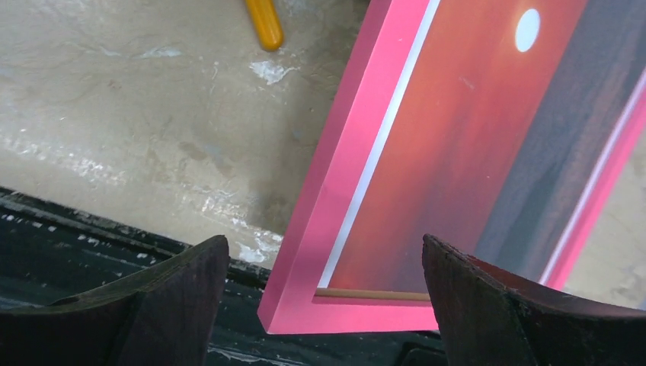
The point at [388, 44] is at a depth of six inches.
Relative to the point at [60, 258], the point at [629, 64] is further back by three inches.
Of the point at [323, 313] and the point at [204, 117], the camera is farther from the point at [204, 117].
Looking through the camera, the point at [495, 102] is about nine inches away.
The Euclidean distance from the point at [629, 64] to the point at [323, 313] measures fourteen inches.
